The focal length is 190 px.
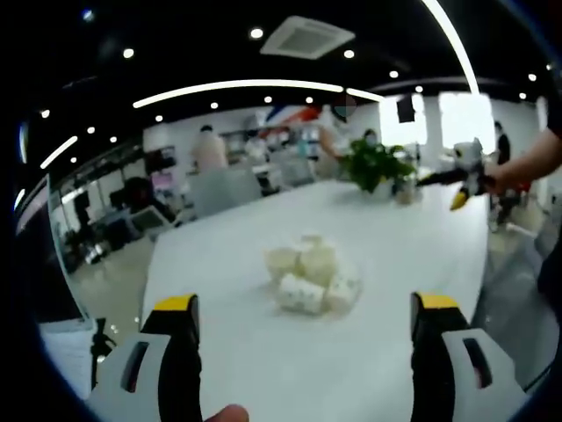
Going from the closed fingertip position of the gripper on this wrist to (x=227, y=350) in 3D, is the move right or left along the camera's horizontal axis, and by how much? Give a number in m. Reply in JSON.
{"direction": "left", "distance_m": 0.134}

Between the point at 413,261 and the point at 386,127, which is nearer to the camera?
the point at 413,261

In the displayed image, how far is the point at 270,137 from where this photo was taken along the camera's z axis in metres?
4.976

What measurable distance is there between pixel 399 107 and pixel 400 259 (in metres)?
2.287

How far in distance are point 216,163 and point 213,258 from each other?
1983 millimetres

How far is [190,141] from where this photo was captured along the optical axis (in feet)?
13.142

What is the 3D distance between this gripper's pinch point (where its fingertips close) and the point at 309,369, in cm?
22.1

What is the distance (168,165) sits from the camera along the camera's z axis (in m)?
2.346

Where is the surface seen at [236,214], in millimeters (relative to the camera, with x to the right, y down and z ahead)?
(-361, -13, 1027)

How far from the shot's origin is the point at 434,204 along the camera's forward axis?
0.756m

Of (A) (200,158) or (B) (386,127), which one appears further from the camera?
(B) (386,127)

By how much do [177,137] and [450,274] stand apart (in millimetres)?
5406

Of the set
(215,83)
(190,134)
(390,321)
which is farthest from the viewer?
(190,134)

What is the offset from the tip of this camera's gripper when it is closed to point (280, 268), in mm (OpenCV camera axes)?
(-38, 60, 260)

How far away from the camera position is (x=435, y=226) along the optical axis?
1.864 ft

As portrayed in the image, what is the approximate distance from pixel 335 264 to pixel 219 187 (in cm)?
95.7

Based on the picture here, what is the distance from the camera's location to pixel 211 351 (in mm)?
262

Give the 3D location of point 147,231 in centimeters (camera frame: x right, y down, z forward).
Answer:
(-179.7, 17.9, 166.8)

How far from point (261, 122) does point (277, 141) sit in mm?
753

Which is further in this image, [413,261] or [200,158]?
[200,158]

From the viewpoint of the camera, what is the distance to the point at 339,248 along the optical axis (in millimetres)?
564

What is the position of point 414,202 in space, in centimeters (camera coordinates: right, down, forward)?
(57.5, -6.9, 81.0)

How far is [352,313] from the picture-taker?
32.7cm

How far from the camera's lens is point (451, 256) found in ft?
1.310

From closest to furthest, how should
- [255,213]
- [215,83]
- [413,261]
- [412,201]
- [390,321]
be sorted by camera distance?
1. [390,321]
2. [413,261]
3. [412,201]
4. [255,213]
5. [215,83]

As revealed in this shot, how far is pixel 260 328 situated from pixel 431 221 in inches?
27.45

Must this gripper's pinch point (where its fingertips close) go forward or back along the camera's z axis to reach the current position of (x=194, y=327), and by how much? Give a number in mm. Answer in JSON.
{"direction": "back", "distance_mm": 47}
